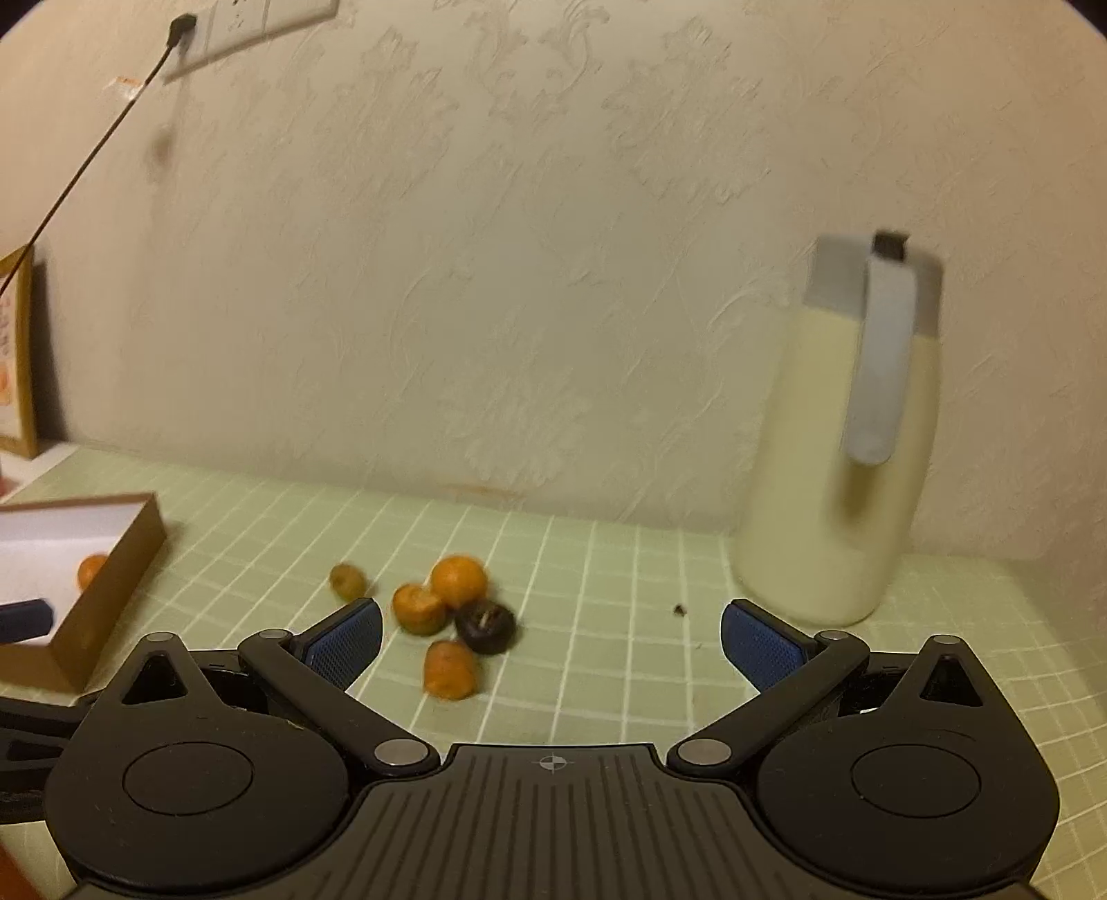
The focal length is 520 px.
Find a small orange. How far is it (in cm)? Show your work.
Location: (459, 579)
Edges: (433, 591), (484, 569)
Size in the image = sqrt((484 - 433)^2 + (591 - 569)^2) = 56 px
Actual size ≈ 3.7 cm
Depth = focal length * actual size / size in the image = 520 * 3.7 / 56 = 34.4 cm
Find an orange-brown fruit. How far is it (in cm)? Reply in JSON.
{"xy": [451, 664], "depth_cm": 26.7}
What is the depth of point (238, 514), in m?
0.430
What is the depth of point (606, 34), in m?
0.304
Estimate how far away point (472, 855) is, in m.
0.041
